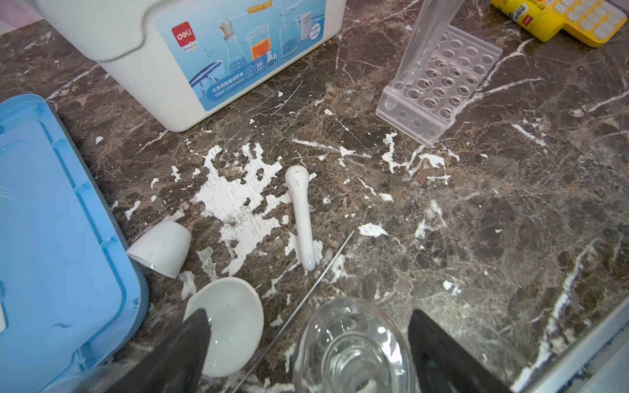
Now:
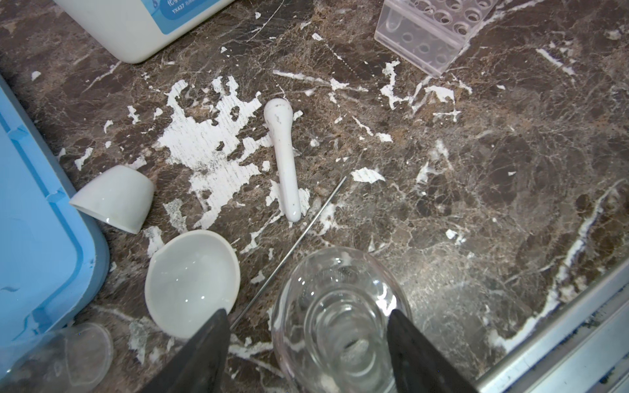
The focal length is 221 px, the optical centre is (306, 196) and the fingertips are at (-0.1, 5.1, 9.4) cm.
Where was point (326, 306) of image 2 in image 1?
[339, 351]
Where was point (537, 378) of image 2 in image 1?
out of view
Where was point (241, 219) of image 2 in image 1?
[263, 266]
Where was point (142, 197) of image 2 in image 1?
[182, 246]
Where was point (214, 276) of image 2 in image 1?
[240, 319]
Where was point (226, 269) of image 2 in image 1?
[251, 313]
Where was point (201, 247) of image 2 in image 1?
[230, 292]
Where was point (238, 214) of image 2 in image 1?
[260, 262]
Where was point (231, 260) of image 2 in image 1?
[256, 306]
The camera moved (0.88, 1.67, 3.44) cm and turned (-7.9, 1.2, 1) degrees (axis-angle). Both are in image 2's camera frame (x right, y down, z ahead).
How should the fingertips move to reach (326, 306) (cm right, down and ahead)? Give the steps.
Same point in image 1: (339, 351)
Lens distortion: small
Without the rotation = (339, 351) rotated by (7.9, -1.2, -1) degrees = (334, 308)
Disparity in x = 334 − 326 = 8 px, too small to triangulate
Estimated depth ≈ 11.1 cm
Right of the camera ≈ 1.0 cm
Down from the camera ≈ 5.2 cm
From the fingertips = (right, down, depth) − fingertips = (1.0, 5.2, 11.1) − (-0.1, 5.1, 9.4) = (1.1, 0.1, 1.7) cm
Between the fingers? maybe
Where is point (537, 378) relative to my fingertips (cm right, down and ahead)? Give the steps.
Same point in image 1: out of view, so can't triangulate
Estimated depth ≈ 15.4 cm
Right of the camera ≈ 16.2 cm
Down from the camera ≈ 11.9 cm
From the fingertips = (right, down, depth) − fingertips = (16.2, 11.9, 15.4) − (-0.1, 5.1, 9.4) = (16.3, 6.8, 6.0) cm
Between the fingers? no
